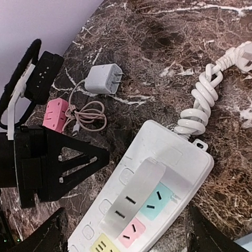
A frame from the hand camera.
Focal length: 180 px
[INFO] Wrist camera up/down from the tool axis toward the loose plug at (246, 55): up
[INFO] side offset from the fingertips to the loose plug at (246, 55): right by 120 millimetres
